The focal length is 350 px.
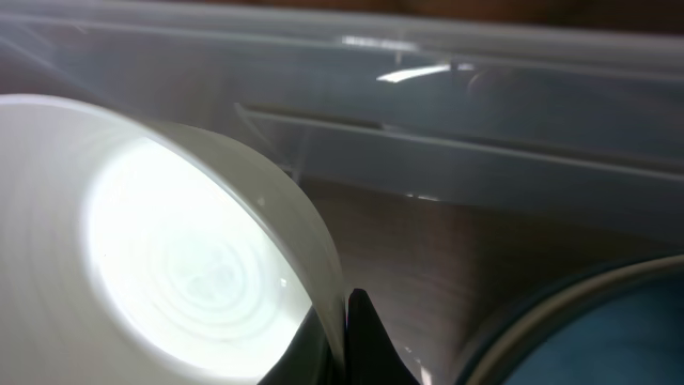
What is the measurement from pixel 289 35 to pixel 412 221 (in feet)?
0.467

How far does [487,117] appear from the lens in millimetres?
192

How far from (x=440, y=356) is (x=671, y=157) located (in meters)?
0.153

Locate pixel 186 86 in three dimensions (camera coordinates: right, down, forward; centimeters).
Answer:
(-10.5, -7.2, 23.7)

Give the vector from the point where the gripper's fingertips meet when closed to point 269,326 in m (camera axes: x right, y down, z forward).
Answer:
(-0.024, 0.013, 0.027)

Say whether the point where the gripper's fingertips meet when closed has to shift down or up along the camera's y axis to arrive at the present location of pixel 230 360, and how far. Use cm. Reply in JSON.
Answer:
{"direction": "down", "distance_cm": 2.7}

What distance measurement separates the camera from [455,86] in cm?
19.8

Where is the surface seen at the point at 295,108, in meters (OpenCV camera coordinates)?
(-0.027, -0.052, 0.217)

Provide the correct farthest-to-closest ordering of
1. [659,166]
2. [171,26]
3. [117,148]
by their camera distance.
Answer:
[171,26]
[659,166]
[117,148]

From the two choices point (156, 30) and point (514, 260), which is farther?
point (156, 30)

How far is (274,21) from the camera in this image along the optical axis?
0.228 m

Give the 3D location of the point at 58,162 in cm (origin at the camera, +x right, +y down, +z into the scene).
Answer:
(-9.0, -0.9, 11.0)

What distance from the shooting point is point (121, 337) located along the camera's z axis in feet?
0.417

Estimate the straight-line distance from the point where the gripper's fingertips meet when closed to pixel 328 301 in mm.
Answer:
16

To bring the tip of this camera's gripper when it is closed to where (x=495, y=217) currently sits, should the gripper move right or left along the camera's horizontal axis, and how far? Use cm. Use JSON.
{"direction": "right", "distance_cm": 8.3}

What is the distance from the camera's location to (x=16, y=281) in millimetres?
117

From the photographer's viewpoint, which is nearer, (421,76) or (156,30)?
(421,76)

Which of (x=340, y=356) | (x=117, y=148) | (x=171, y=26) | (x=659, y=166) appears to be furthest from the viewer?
(x=171, y=26)

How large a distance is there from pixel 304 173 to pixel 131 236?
106mm

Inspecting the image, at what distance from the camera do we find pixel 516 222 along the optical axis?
0.181m

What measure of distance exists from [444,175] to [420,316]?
0.253 feet

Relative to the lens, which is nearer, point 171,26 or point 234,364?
point 234,364

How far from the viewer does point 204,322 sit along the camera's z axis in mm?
125

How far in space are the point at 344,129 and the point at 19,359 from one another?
17.2 centimetres

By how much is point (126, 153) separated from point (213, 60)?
146mm

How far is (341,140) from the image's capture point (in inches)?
8.19

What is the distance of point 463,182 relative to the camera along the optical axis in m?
0.190
